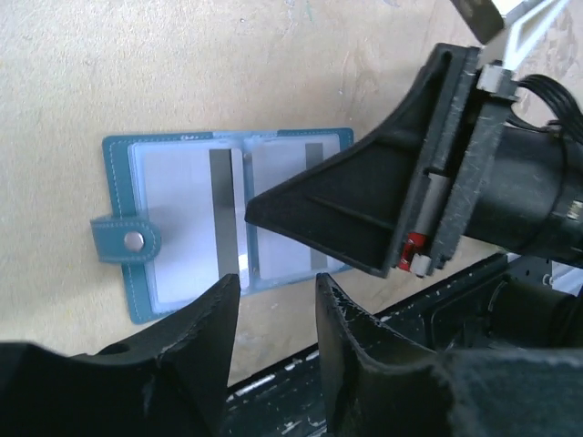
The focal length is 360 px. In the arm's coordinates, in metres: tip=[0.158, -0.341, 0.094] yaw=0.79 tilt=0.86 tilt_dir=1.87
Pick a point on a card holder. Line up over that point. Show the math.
Card holder: at (177, 232)
Spot straight below the gripper: (219, 250)
Error right in the picture ~ -0.025 m
Error up in the picture ~ 0.012 m
Picture right, in the arm's axes = (cos(yaw), sin(yaw)) = (cos(0.79), sin(0.79)) = (0.704, 0.710)
Picture up, in the arm's axes = (-sin(yaw), cos(yaw)) = (-0.710, 0.704)
Move = error right * picture right + error up * picture up = -0.025 * (0.704, 0.710) + 0.012 * (-0.710, 0.704) = (-0.026, -0.009) m
Goal = tip + move = (0.158, -0.341) + (-0.026, -0.009) = (0.132, -0.350) m
Length of the move = sqrt((-0.026)**2 + (-0.009)**2) = 0.028 m
Already lined up (within 0.02 m)? 0.028 >= 0.02, so no
